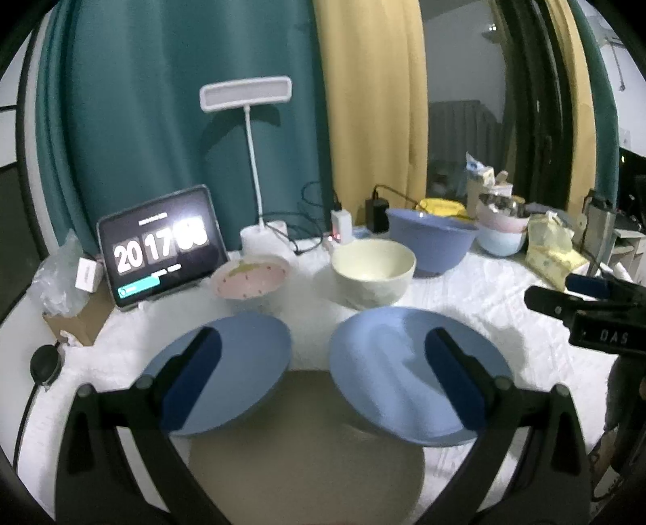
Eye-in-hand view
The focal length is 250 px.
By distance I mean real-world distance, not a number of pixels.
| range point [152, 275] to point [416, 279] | 465 millimetres |
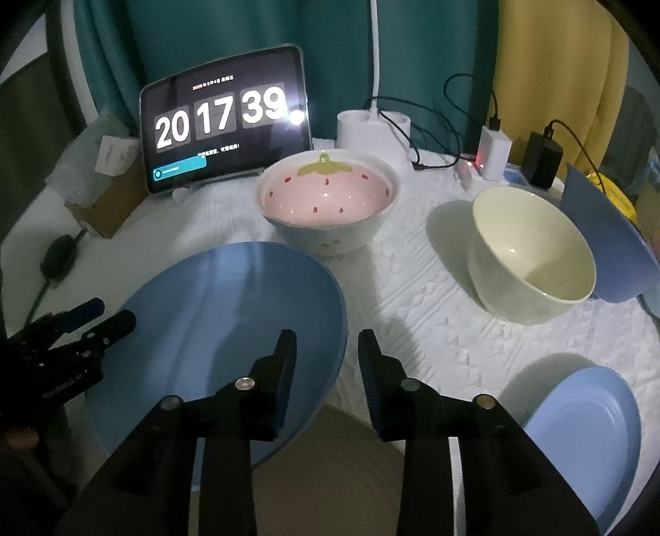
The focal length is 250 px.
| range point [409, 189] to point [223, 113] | 257 millimetres |
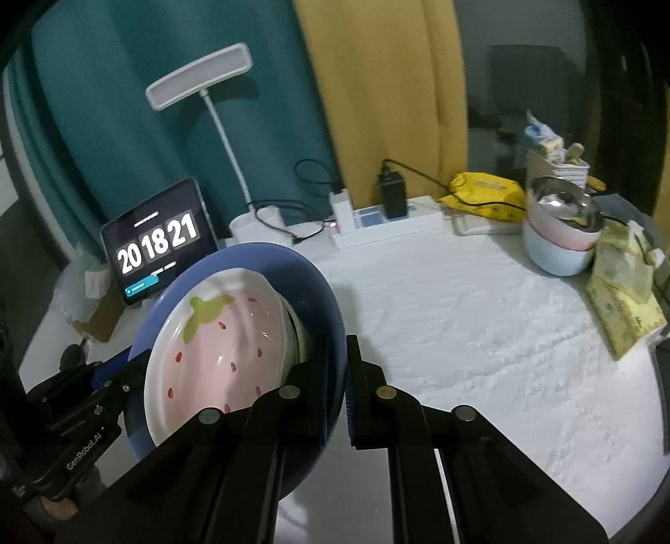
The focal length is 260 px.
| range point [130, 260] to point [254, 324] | 419 millimetres |
